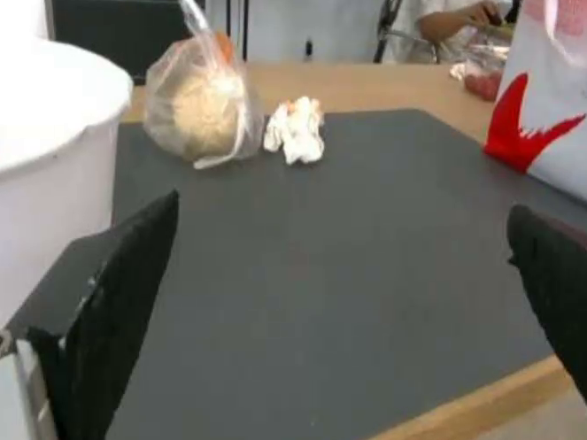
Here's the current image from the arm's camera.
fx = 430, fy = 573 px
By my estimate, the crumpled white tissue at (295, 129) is 0.477 m from the camera.
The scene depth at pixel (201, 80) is 0.395 m.
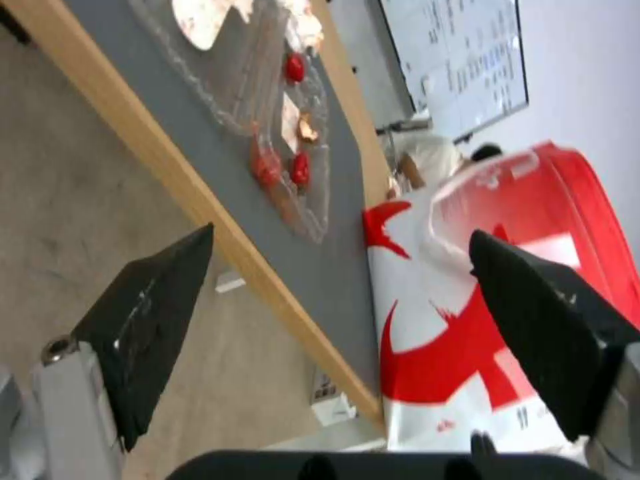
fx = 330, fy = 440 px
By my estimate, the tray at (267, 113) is 0.272 m from the camera.
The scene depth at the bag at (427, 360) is 0.383 m.
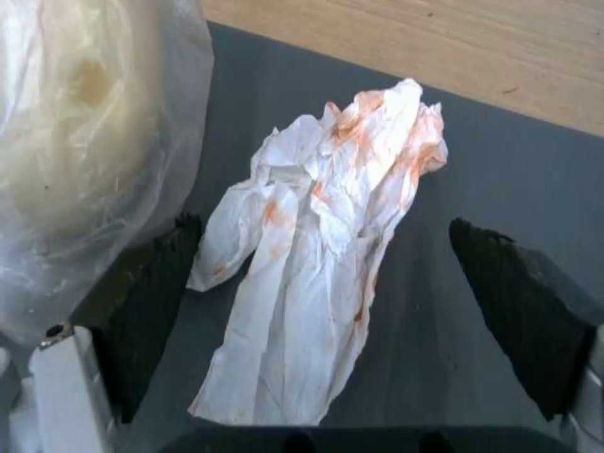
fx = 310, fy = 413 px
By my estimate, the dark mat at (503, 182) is 0.161 m from the camera.
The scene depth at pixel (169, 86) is 0.098 m.
